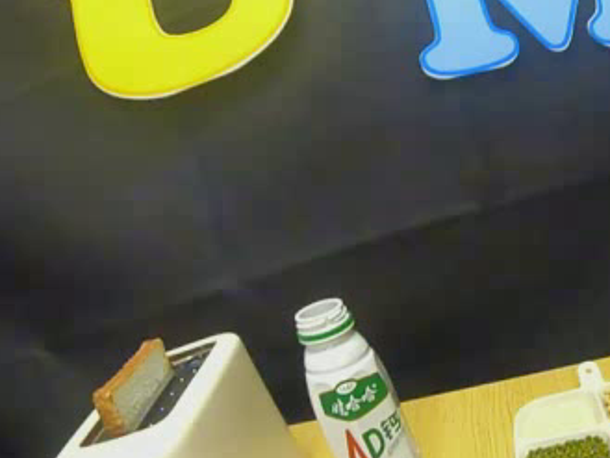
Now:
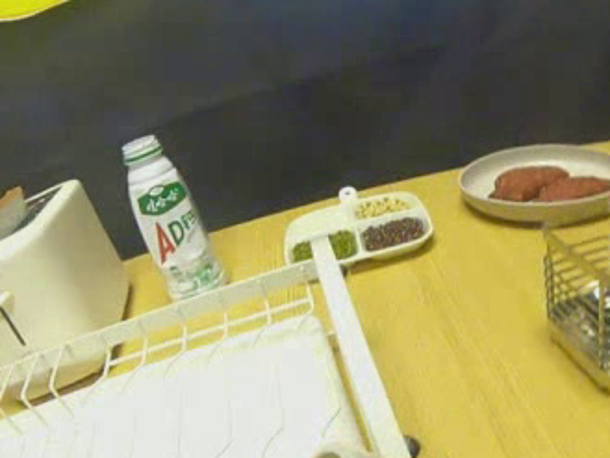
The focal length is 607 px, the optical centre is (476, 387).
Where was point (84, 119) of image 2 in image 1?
[247, 236]
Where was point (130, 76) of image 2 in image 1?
[302, 183]
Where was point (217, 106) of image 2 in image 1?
[414, 230]
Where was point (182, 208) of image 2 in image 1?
[382, 411]
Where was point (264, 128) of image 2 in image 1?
[475, 260]
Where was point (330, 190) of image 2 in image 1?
[563, 352]
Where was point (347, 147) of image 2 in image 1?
[576, 284]
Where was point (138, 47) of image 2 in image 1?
[309, 147]
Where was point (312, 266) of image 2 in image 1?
out of view
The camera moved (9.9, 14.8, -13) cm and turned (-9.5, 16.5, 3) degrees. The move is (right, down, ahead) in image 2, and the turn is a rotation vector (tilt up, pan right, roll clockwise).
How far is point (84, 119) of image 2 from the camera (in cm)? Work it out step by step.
Match in image 1: (247, 236)
Lens distortion: too large to triangulate
Estimated depth ≈ 63.5 cm
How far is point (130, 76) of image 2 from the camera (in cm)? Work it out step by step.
Match in image 1: (302, 183)
Lens distortion: too large to triangulate
Estimated depth ≈ 63.0 cm
